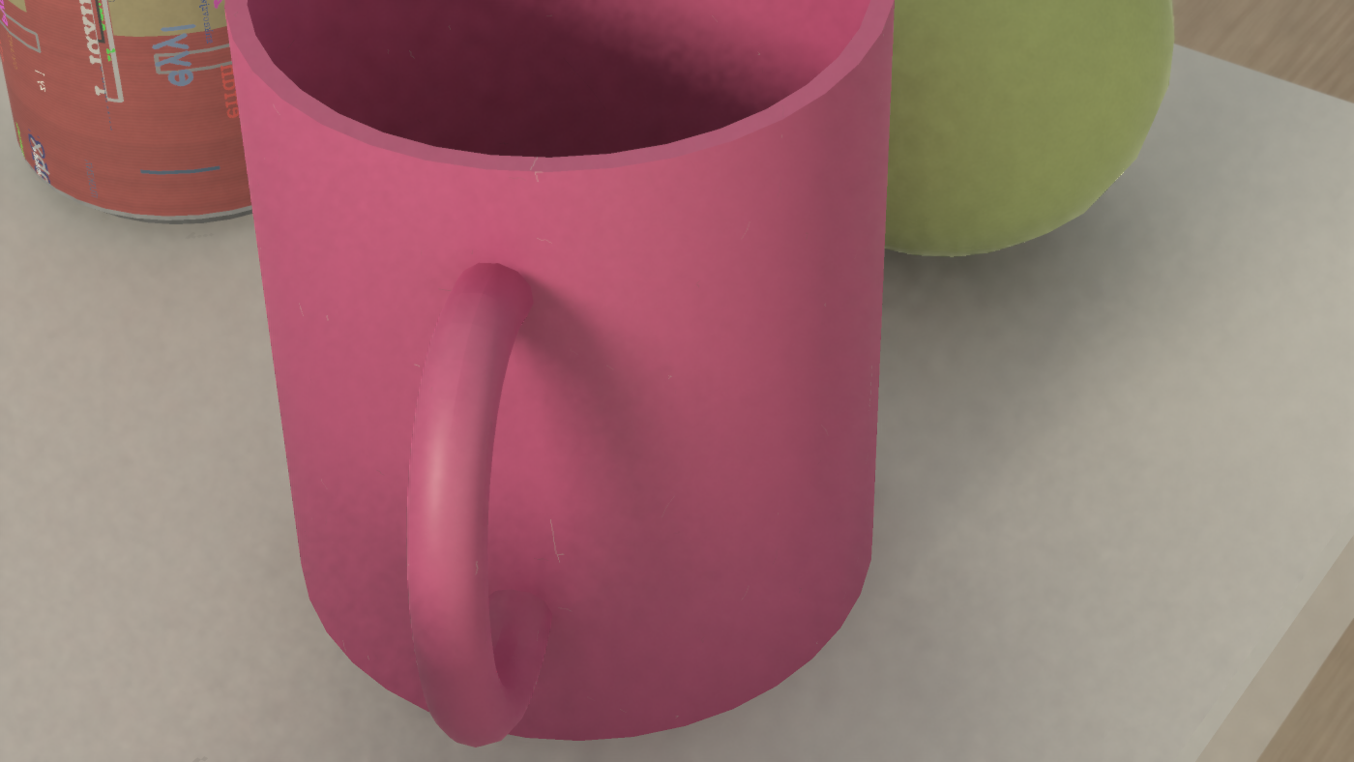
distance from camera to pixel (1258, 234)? 511 mm or so.
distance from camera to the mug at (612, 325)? 373 mm or so.
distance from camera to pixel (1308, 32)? 1824 mm or so.
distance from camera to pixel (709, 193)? 364 mm or so.
